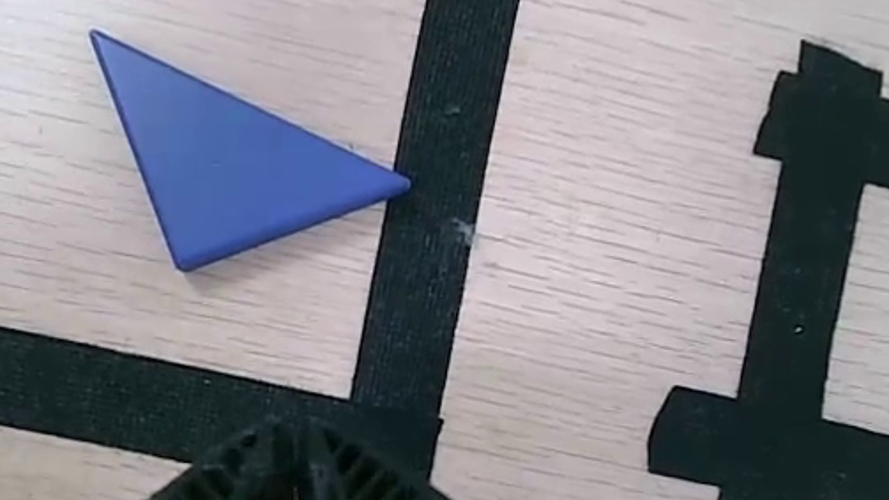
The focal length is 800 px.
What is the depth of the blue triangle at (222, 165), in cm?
15.3
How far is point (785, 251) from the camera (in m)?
0.168
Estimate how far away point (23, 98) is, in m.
0.157
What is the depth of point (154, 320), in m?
0.158
